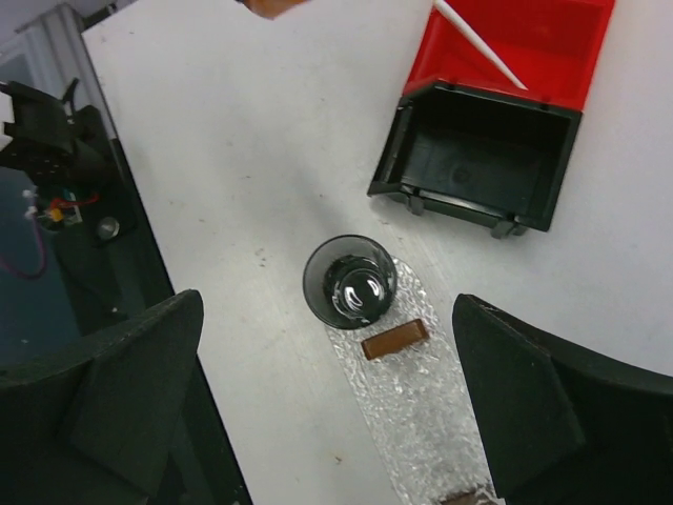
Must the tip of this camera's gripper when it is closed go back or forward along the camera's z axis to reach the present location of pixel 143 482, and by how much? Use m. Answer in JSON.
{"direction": "back", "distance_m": 0.046}

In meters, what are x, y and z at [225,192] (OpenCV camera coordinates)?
(-0.137, -0.075, 0.523)

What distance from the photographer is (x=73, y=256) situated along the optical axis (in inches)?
21.50

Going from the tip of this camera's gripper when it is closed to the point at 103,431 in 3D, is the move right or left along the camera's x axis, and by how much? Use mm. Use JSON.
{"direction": "left", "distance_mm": 45}

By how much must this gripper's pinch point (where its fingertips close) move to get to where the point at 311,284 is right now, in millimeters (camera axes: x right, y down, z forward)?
(-17, 11, 225)

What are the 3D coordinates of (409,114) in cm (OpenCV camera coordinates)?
(8.1, -14.8, 44.7)

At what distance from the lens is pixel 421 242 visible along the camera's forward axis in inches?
18.26

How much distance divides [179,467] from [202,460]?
3.0cm

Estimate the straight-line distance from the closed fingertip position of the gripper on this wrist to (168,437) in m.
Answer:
0.07

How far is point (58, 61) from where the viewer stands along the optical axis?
2.014 feet

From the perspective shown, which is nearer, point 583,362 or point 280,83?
point 583,362

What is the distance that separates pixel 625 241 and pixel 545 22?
0.24 metres

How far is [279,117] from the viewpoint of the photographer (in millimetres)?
527

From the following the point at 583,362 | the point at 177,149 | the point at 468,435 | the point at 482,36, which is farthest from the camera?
the point at 177,149

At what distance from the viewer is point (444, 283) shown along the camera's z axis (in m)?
0.45

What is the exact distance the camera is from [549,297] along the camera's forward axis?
42.8cm

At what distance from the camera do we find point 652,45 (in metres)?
0.45

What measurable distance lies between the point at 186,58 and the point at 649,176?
58.8 cm

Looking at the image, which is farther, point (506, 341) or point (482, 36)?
point (482, 36)

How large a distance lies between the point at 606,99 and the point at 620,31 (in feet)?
0.28

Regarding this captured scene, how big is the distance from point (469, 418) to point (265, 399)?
22.0 cm

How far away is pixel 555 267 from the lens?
43.2cm

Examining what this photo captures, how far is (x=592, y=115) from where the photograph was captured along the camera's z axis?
454 millimetres

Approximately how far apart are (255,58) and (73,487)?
0.56 meters

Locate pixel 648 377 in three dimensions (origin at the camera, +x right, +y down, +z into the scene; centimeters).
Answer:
(5.8, 2.3, 7.5)

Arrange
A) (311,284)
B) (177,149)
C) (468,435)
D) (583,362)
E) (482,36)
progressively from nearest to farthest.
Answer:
(583,362) → (311,284) → (468,435) → (482,36) → (177,149)
